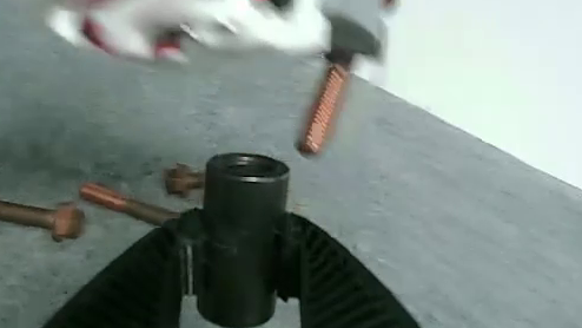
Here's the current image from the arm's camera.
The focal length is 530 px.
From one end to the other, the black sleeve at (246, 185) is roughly 39 millimetres.
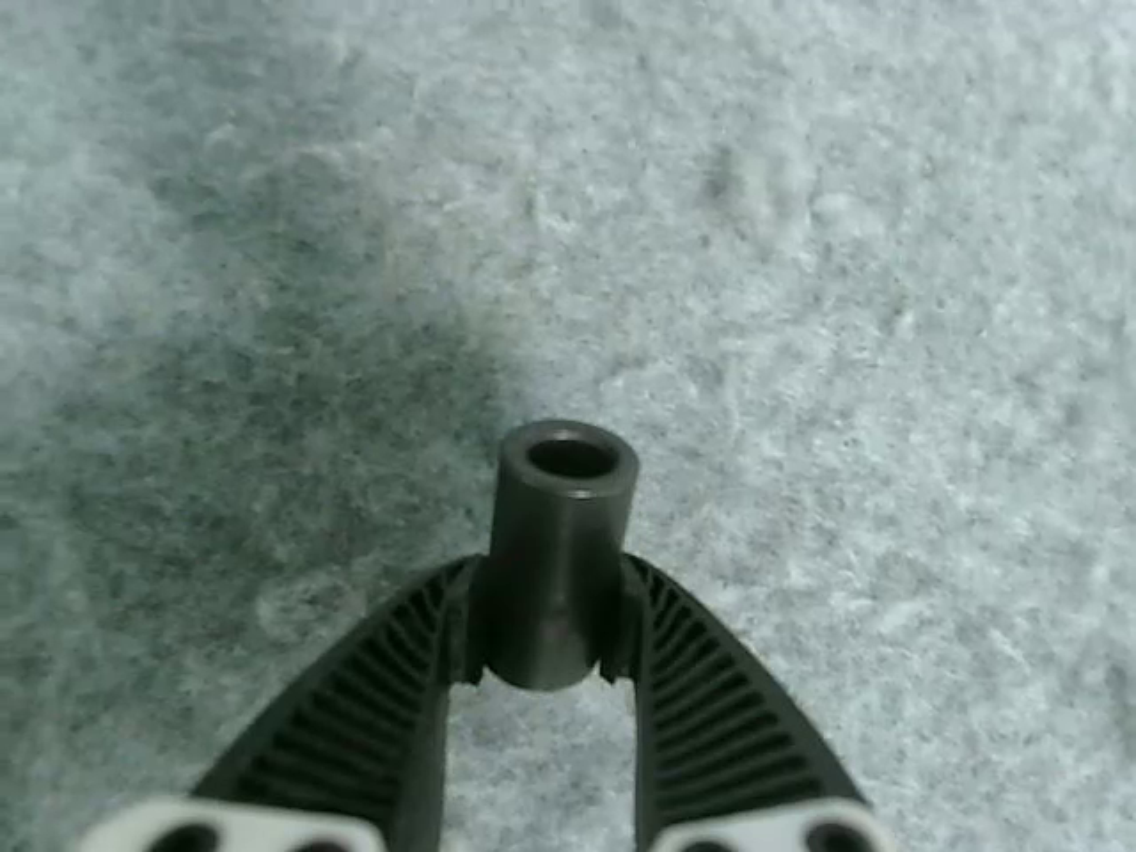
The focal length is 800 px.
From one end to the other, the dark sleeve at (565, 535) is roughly 40 millimetres.
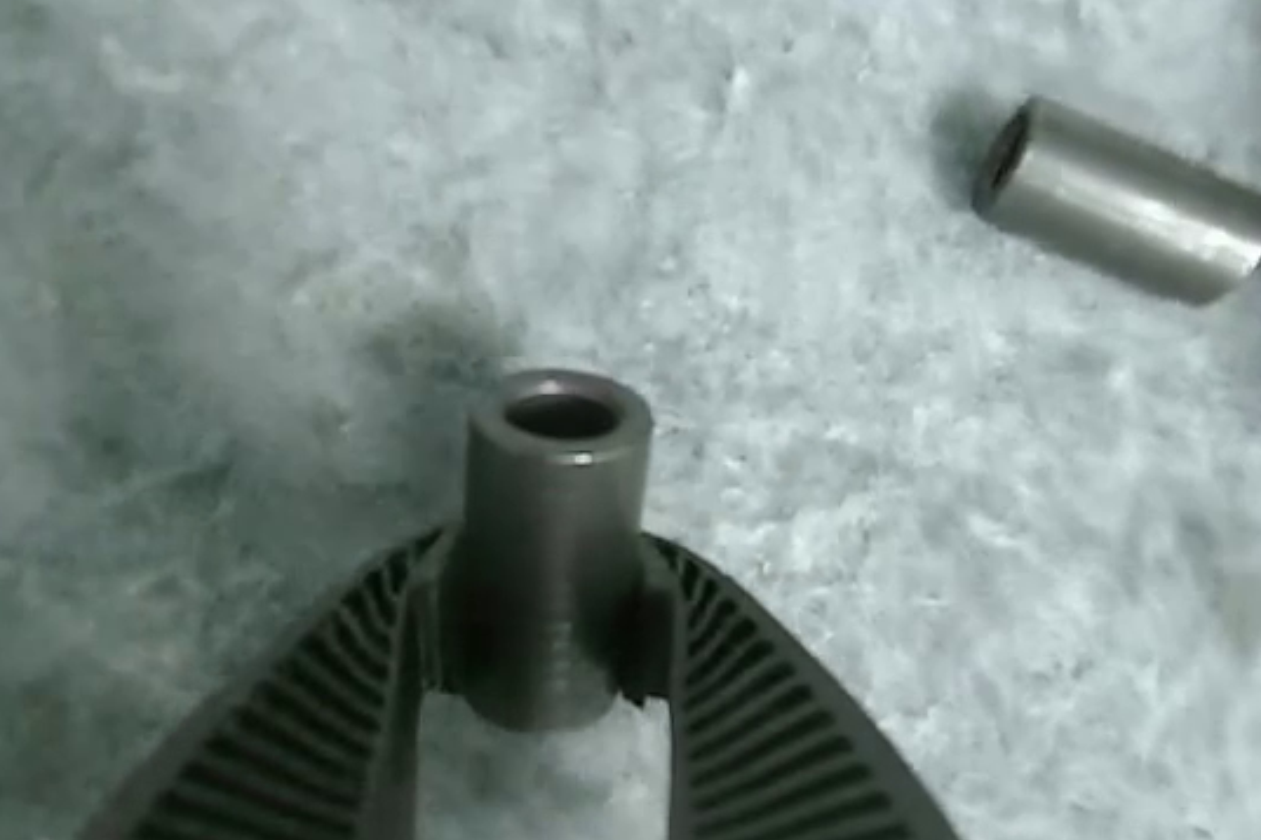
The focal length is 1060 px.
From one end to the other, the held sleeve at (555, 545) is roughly 37 millimetres.
